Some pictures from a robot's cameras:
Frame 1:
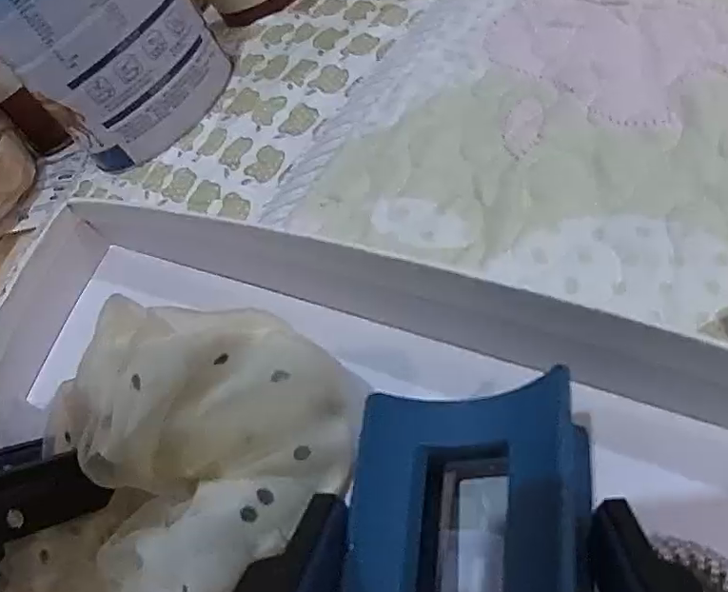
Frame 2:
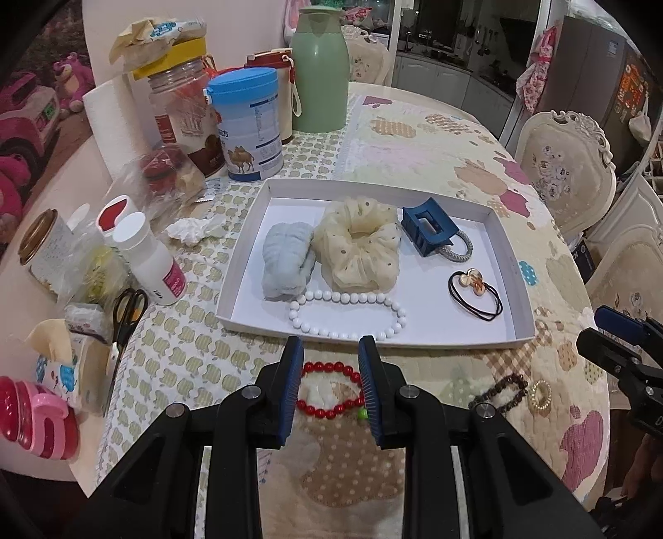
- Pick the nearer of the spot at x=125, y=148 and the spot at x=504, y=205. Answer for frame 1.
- The spot at x=504, y=205.
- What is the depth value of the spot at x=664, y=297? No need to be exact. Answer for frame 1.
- 15 cm.
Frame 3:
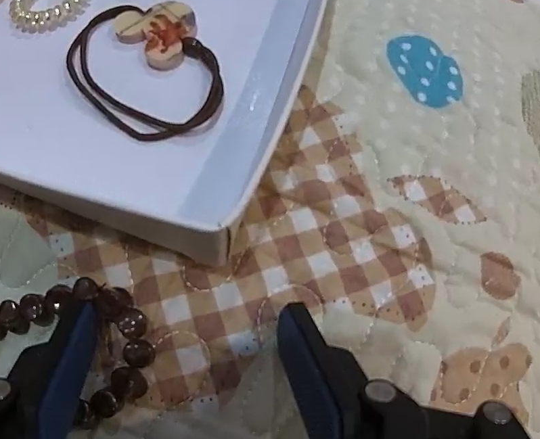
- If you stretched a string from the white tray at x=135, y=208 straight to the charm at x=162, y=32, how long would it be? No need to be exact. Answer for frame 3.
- 9 cm.
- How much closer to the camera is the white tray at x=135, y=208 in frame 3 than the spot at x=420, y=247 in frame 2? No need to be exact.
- 20 cm.
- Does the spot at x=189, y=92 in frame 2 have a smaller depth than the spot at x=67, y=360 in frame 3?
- No.
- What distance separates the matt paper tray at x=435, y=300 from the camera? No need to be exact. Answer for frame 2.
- 26 cm.
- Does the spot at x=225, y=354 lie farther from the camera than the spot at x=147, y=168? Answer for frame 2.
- No.
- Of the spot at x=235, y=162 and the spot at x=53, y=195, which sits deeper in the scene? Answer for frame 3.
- The spot at x=235, y=162.
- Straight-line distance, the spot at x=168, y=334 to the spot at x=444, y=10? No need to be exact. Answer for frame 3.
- 21 cm.
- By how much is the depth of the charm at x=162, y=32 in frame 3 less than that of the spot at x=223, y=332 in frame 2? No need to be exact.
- 9 cm.
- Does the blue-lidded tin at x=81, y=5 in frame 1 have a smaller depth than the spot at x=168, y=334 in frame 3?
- No.
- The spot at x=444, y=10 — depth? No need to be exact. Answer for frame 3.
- 19 cm.
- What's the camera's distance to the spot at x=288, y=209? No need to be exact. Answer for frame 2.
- 33 cm.
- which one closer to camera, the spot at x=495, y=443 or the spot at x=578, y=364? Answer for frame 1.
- The spot at x=495, y=443.
